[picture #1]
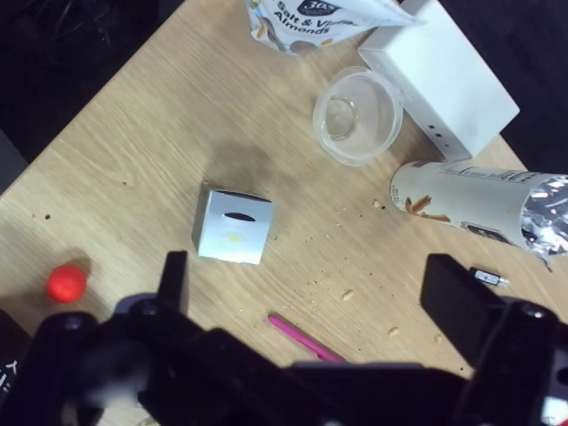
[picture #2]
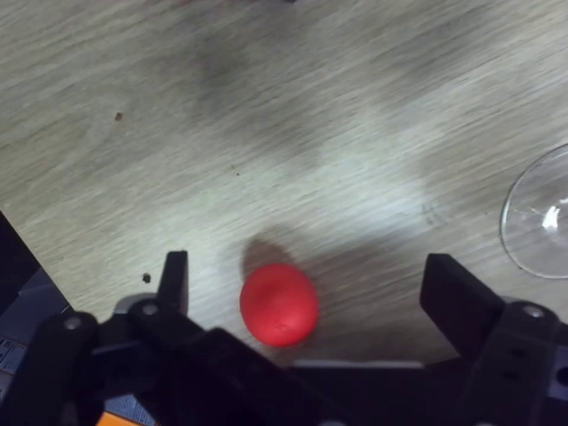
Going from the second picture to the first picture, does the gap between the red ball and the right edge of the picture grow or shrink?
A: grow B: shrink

A: grow

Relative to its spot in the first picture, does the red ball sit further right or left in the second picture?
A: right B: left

A: right

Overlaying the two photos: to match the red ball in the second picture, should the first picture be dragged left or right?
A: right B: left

A: right

